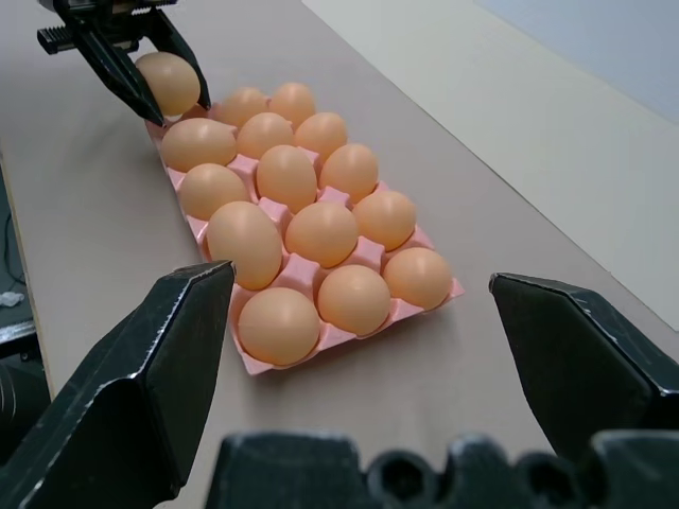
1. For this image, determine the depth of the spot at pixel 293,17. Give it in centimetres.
Roughly 57.8 cm
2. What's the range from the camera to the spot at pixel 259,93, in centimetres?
Roughly 33.0 cm
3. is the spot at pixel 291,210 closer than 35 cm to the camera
Yes
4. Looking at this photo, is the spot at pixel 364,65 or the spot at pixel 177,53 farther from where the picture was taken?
The spot at pixel 364,65
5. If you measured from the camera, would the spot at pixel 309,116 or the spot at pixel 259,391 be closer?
The spot at pixel 259,391
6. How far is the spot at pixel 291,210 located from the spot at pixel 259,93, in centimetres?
Roughly 12.1 cm
